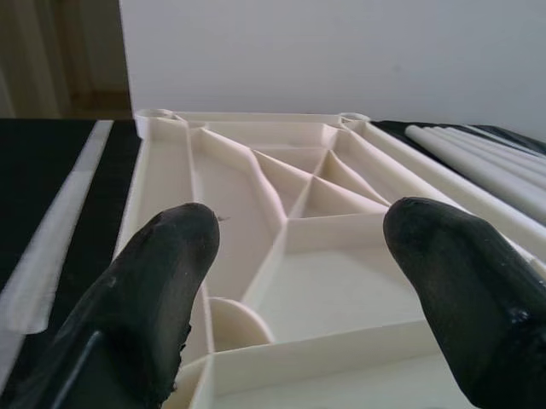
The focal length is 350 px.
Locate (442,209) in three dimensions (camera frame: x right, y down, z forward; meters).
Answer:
(0.040, 0.001, 0.082)

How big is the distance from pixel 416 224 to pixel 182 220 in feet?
0.190

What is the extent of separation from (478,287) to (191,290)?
2.37 inches

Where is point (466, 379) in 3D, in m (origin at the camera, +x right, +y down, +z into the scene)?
(0.038, 0.035, 0.069)

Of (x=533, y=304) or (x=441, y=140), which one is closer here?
(x=533, y=304)

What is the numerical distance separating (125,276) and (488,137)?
27.36 inches

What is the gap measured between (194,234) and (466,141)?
0.562 m

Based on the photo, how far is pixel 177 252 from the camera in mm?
73

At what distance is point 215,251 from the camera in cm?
9.8

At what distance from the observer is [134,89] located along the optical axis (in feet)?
2.130

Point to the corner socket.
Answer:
(235, 320)

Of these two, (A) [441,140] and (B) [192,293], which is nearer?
(B) [192,293]

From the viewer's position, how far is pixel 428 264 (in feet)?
0.264

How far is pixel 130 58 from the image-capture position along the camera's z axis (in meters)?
0.631

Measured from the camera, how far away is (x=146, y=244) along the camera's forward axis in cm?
7.0

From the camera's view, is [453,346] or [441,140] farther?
[441,140]

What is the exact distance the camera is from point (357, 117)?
535 mm

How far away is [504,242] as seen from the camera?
68mm
